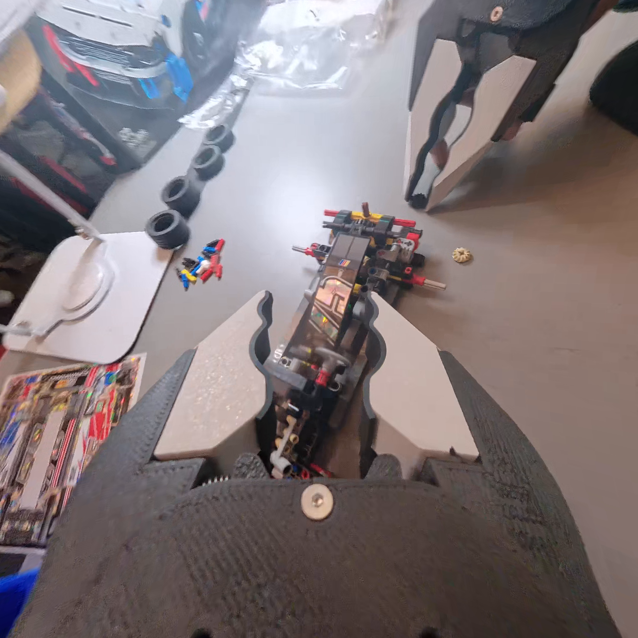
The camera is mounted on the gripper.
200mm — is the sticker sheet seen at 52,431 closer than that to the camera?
No
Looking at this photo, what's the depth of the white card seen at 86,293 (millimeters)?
About 317mm
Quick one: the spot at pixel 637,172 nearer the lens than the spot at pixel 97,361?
Yes
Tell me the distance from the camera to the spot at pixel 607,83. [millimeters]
About 220mm
